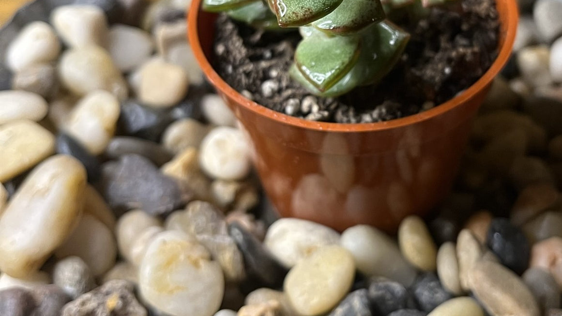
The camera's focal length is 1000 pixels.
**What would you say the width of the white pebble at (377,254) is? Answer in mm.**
My estimate is 8 millimetres.

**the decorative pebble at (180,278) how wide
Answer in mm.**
About 13 millimetres.

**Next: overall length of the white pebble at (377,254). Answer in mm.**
Best guess, 15 millimetres.

